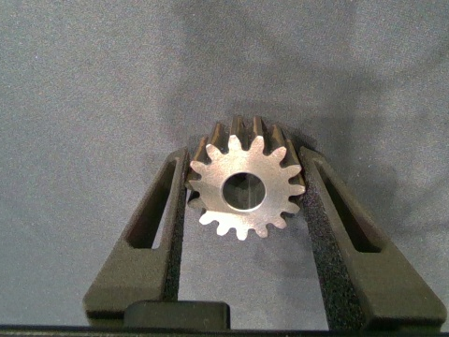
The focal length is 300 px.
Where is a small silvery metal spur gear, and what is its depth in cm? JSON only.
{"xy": [261, 154], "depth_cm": 10.3}
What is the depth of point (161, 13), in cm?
10.3
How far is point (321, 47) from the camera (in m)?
0.103
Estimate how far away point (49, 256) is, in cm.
16.1
